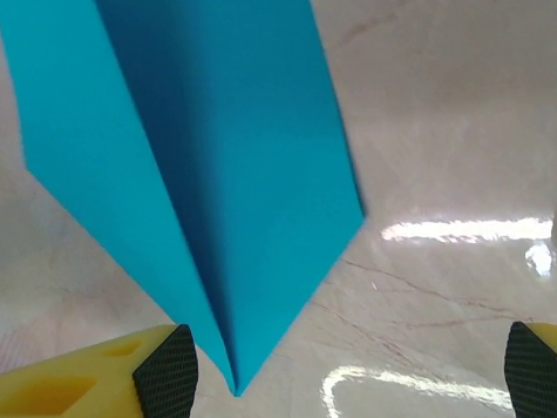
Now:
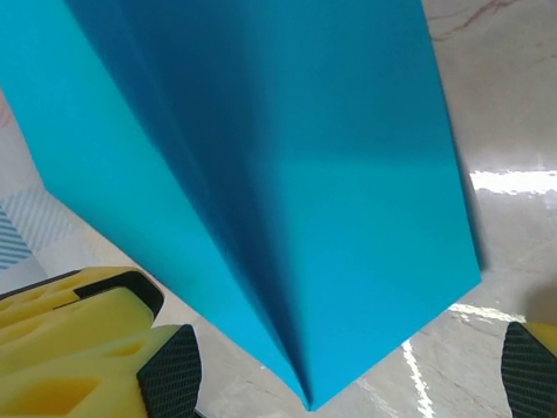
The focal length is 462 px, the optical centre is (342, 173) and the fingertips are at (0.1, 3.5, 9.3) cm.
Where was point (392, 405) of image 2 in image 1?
[305, 365]
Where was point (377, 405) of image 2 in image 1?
[292, 371]
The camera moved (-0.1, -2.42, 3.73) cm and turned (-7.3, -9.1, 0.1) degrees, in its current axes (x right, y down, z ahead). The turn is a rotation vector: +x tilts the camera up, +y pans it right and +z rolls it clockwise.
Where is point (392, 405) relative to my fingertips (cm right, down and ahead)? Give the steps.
Match in image 1: (305, 365)
Lens distortion: small
With the camera's turn undone = (305, 365) rotated by (7.3, 9.1, -0.1) degrees = (379, 299)
Parallax in y = 299 - 405 = -106 px
Pixels from centre = 299 - 173 = 126 px
Depth = (focal length * move down - pixels from centre * move ahead) / parallax = (462 * (-2.42) - 126 * 3.73) / (-106) = (-1118.04 - 469.98) / (-106) = -1588.02 / (-106) = 15.0 cm
Right of the camera = (x - centre x) * depth / focal length = (392 - 342) * 15.0 / 462 = 1.6 cm
Down from the camera = (y - centre y) * depth / focal length = (405 - 173) * 15.0 / 462 = 7.5 cm
From the fingertips = (right, down, depth) - fingertips = (1.6, 7.5, 15.0) - (0.1, 3.5, 9.3) = (1.5, 4.0, 5.7) cm
Between the fingers? no
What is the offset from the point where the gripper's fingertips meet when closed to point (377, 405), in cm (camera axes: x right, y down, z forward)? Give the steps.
Match in image 1: (292, 371)
Lens distortion: small
With the camera's turn undone = (292, 371) rotated by (7.3, 9.1, -0.1) degrees = (367, 304)
Parallax in y = 304 - 405 = -101 px
Pixels from centre = 304 - 173 = 131 px
Depth = (focal length * move down - pixels from centre * move ahead) / parallax = (462 * (-2.42) - 131 * 3.73) / (-101) = (-1118.04 - 488.63) / (-101) = -1606.67 / (-101) = 15.9 cm
Right of the camera = (x - centre x) * depth / focal length = (377 - 342) * 15.9 / 462 = 1.2 cm
Down from the camera = (y - centre y) * depth / focal length = (405 - 173) * 15.9 / 462 = 8.0 cm
From the fingertips = (right, down, depth) - fingertips = (1.2, 8.0, 15.9) - (0.1, 3.5, 9.3) = (1.1, 4.5, 6.6) cm
Between the fingers? no
